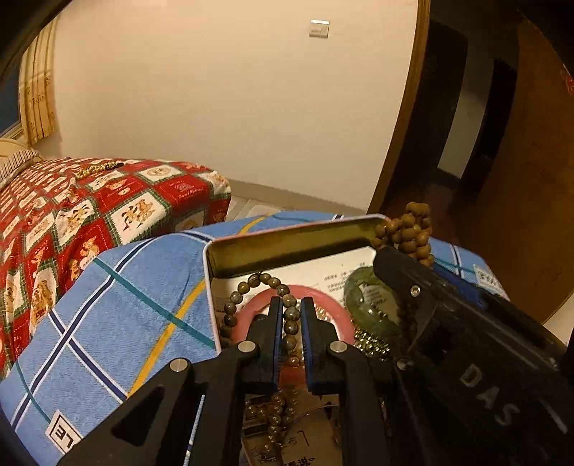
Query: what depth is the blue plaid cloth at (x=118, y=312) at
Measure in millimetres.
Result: 131
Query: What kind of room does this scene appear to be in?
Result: A bedroom or living space
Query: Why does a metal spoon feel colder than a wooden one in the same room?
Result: Metal conducts heat away from your hand faster than wood does.
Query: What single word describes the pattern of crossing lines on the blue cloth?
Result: Plaid
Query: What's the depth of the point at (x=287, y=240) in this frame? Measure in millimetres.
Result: 163
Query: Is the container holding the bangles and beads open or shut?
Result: It is open, so the bangles and beads inside can be seen.
